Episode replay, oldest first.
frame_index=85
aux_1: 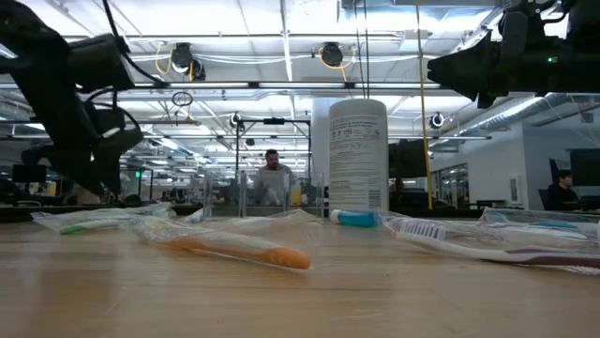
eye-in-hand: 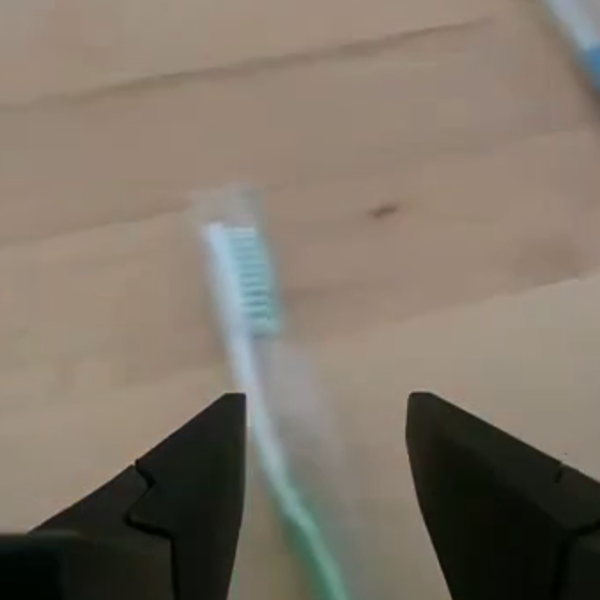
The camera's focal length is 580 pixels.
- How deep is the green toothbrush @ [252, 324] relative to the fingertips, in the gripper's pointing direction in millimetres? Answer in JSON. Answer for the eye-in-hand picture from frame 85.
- {"result_mm": 39}
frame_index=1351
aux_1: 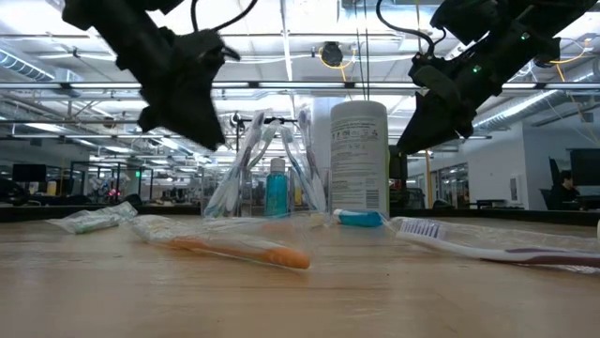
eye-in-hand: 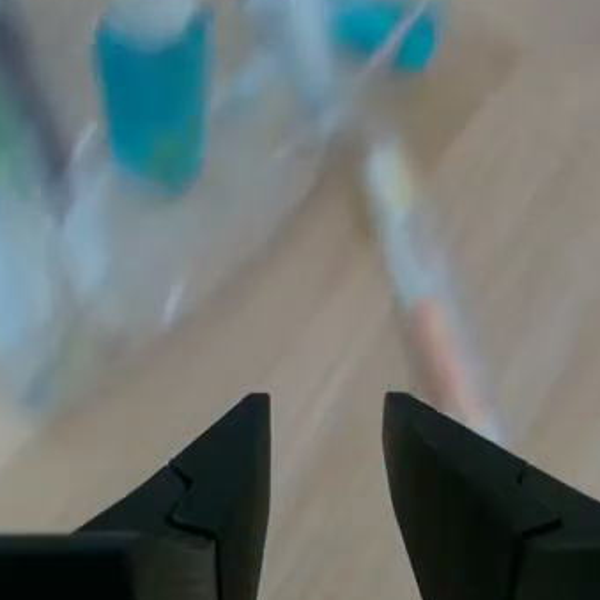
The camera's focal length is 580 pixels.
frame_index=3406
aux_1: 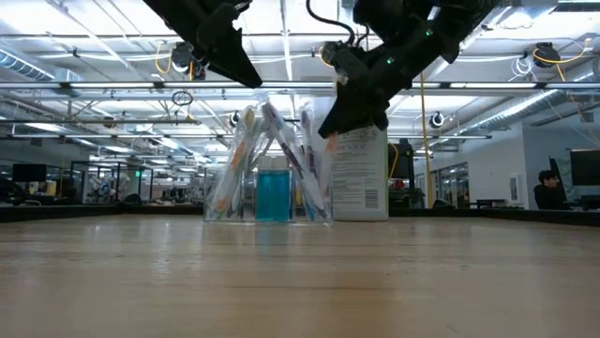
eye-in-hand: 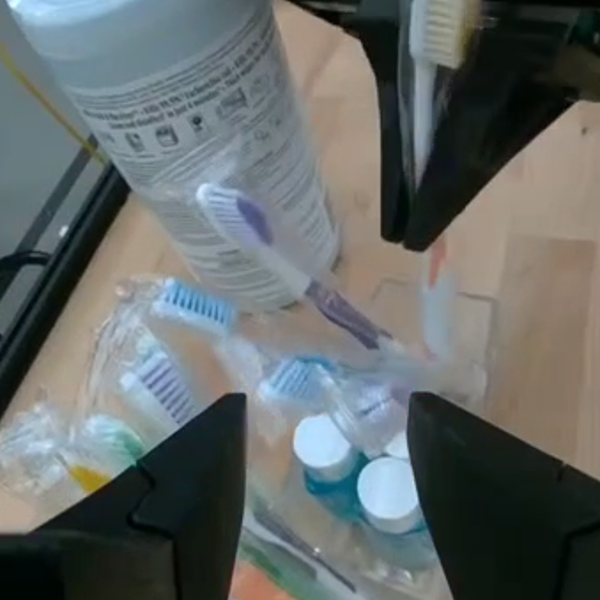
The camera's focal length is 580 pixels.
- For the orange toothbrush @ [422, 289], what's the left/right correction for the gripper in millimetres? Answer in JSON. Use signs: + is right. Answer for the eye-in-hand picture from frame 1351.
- {"right_mm": 48}
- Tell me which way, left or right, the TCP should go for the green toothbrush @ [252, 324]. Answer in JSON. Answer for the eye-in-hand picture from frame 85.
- {"result": "left"}
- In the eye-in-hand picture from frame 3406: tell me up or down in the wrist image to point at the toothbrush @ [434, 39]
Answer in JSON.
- {"result": "up"}
